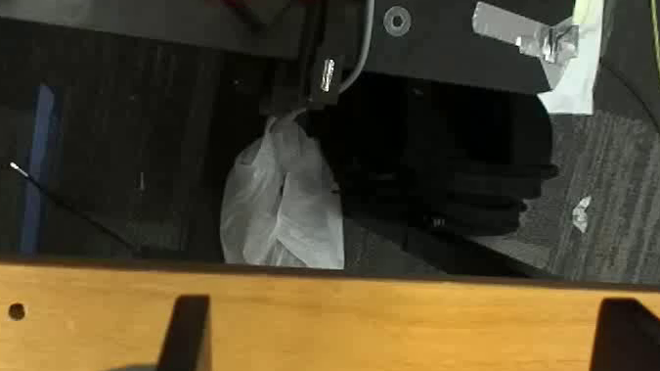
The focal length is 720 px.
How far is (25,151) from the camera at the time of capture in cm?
114.1

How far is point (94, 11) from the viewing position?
1.347 ft

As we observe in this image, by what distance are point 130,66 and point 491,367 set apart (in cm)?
89.6

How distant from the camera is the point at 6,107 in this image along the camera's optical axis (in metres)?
1.125

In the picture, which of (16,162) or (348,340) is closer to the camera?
(348,340)

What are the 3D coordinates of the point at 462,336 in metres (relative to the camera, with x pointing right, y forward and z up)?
(0.081, 0.446, -0.093)

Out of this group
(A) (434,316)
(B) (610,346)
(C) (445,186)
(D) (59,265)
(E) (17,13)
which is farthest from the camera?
(C) (445,186)

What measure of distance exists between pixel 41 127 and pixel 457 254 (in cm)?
68.8

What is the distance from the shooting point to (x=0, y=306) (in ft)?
1.171

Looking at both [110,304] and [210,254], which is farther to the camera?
[210,254]

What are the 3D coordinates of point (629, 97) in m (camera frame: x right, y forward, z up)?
(0.566, 1.431, 0.165)

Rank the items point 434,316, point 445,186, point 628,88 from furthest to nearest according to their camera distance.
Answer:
1. point 628,88
2. point 445,186
3. point 434,316

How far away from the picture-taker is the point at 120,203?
1.199m

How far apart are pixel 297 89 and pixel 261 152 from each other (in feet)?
2.093

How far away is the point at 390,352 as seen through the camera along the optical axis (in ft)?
1.419

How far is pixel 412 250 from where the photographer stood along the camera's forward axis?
1.099m

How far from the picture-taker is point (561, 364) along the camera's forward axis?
0.472 meters

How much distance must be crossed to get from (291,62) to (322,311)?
0.170m

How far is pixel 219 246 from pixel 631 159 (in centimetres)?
81.7

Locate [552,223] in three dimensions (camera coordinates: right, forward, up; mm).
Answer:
(426, 1419, -75)

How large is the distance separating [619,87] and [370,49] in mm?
1083

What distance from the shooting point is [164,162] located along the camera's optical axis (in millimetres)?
1213

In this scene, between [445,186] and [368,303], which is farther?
[445,186]
